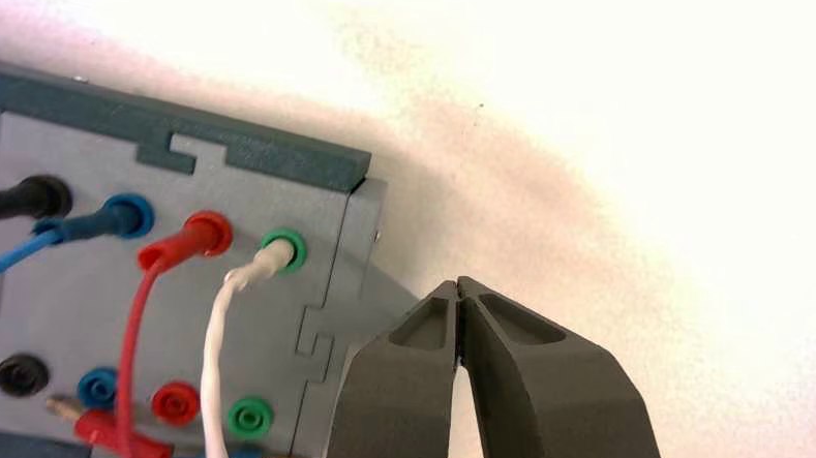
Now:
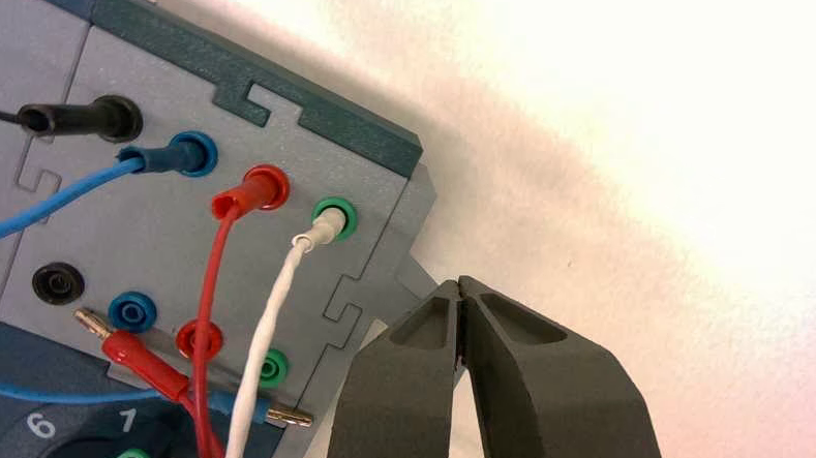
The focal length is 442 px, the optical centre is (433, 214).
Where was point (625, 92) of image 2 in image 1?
[540, 250]
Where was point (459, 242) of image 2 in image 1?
hidden
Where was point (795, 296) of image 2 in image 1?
[714, 420]
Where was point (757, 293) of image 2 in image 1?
[678, 419]
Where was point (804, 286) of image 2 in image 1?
[721, 411]
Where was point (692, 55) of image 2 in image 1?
[598, 217]
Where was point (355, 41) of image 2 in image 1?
hidden
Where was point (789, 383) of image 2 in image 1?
out of view
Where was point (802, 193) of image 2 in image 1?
[709, 330]
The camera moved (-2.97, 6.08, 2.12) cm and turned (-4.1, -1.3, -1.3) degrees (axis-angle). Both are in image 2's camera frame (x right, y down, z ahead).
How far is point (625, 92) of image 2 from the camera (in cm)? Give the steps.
In image 1: (540, 250)
Lens distortion: small
With the camera's turn undone = (540, 250) rotated by (4.1, 1.3, 1.3) degrees = (550, 221)
Disparity in y = 221 - 92 = 129 px
Pixels from centre = 221 - 214 = 7 px
Depth = (focal length * move down - pixels from centre * move ahead) / disparity = (442 * 6.08 - 7 * 2.12) / 129 = (2687.36 - 14.84) / 129 = 2672.52 / 129 = 20.7 cm
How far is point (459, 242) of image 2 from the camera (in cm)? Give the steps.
In image 1: hidden, so can't triangulate
Estimated depth ≈ 22.1 cm
